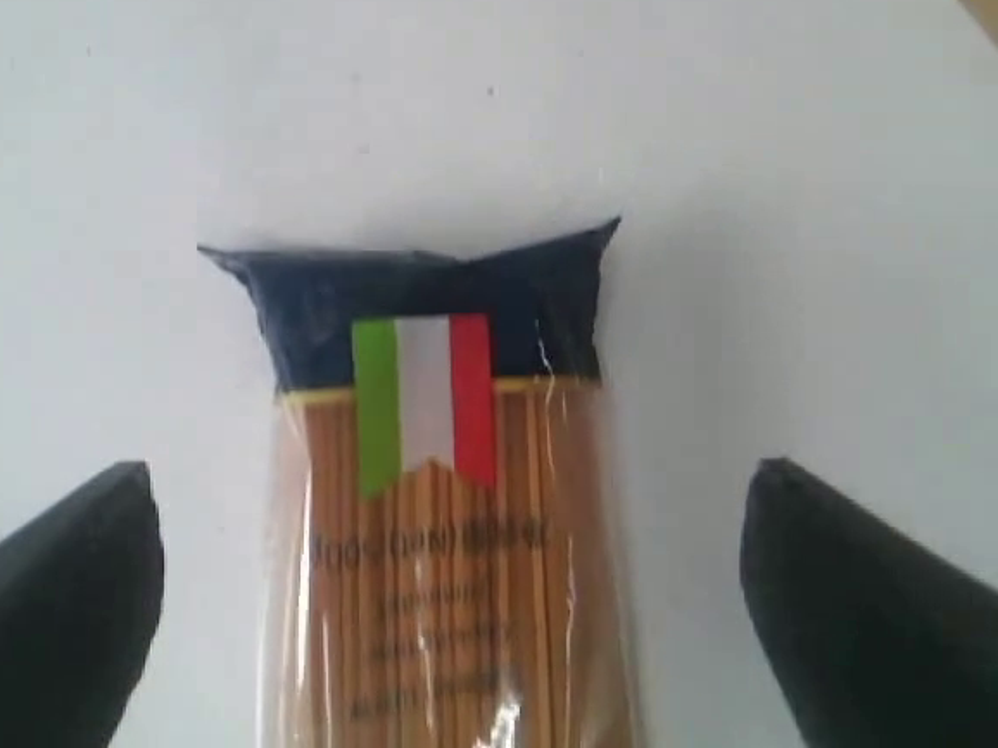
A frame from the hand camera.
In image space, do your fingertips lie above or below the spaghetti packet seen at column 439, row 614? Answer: Above.
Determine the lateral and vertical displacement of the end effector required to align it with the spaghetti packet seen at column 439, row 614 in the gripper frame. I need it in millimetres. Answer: Left 3 mm, then down 50 mm.
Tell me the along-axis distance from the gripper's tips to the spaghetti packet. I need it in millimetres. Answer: About 38 mm.
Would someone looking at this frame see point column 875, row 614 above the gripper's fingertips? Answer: No.
